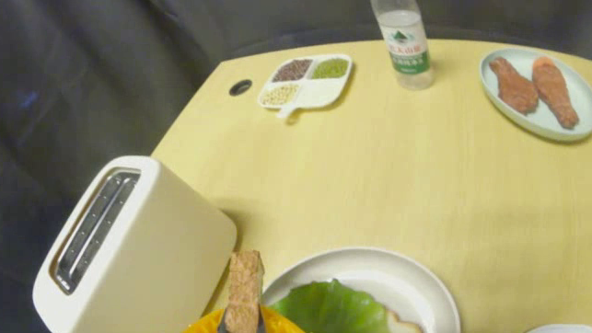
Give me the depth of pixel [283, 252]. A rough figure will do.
13 inches
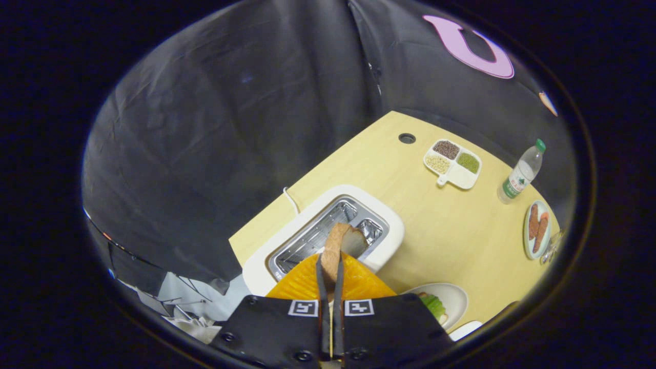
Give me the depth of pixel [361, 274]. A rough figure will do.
4 inches
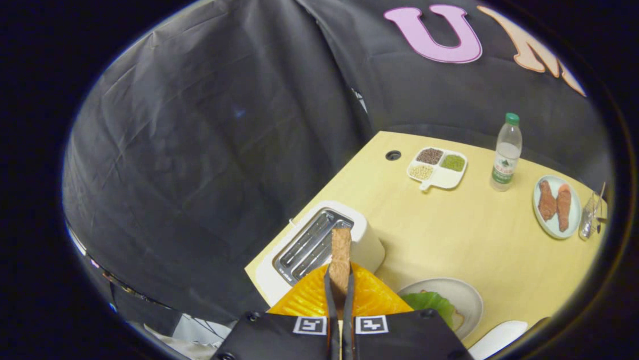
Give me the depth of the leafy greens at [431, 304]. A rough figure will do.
8 inches
